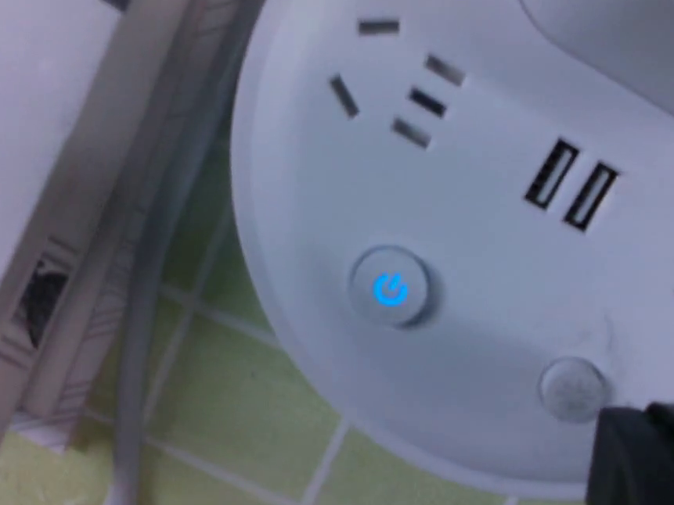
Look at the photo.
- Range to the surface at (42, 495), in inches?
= 7.7
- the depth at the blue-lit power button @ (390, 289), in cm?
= 14.0
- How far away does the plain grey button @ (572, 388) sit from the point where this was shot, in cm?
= 14.0
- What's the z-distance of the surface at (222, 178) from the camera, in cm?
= 17.4
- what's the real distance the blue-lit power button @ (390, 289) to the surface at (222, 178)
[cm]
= 5.7
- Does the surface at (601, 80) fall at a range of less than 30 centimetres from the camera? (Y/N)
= Y.
